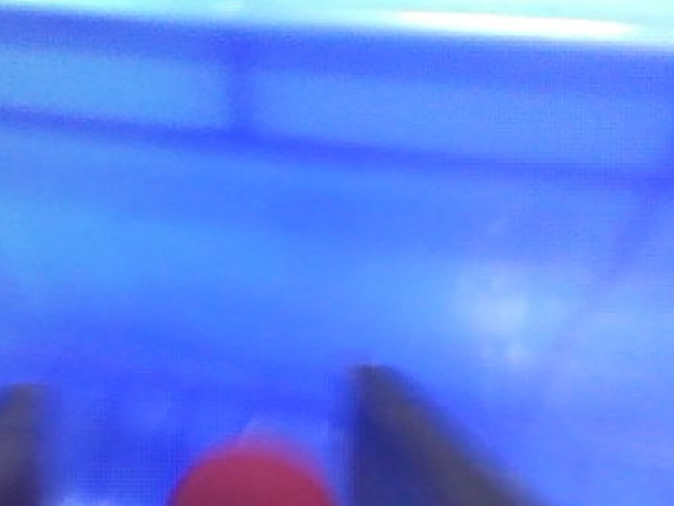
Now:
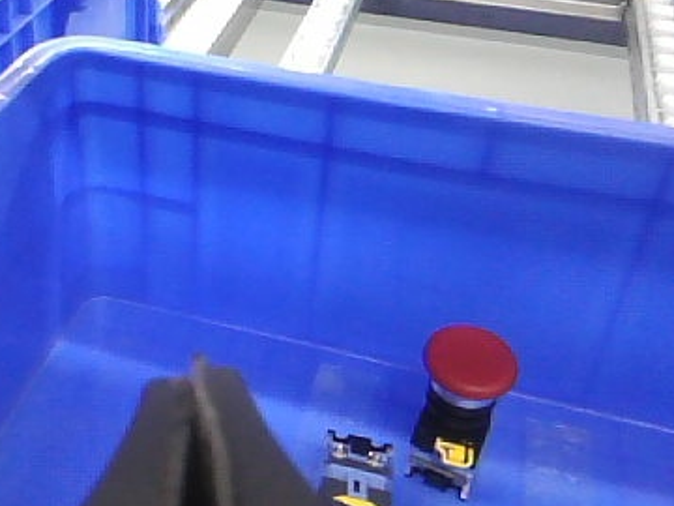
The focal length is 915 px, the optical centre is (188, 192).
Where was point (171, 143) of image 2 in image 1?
out of view
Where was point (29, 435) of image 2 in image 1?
out of view
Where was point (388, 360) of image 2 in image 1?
[176, 373]
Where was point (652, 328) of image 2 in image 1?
[636, 351]
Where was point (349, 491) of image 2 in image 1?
out of view
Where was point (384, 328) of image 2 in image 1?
[153, 339]
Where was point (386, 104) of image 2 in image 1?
out of view
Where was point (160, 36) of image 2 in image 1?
out of view
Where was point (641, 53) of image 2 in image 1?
out of view
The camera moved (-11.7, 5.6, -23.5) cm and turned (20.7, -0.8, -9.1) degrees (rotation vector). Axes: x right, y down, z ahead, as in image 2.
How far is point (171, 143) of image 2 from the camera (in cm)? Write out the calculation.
In image 1: out of view, so can't triangulate
Estimated depth ≈ 43.3 cm
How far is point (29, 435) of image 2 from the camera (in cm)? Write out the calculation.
In image 1: out of view, so can't triangulate
Estimated depth ≈ 43.2 cm
